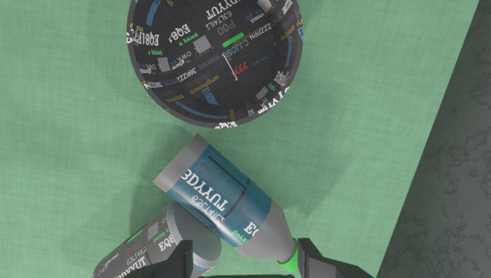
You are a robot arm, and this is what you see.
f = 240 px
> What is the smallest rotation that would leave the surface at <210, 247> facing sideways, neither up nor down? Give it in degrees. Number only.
0
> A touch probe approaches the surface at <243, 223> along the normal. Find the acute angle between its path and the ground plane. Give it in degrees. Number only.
78
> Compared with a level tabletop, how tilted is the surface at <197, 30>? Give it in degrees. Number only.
0
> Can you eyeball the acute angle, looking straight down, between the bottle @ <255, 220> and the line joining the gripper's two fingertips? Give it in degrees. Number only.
44
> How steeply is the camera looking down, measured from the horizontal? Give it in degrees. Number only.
77
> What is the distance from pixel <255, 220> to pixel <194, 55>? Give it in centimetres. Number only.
16
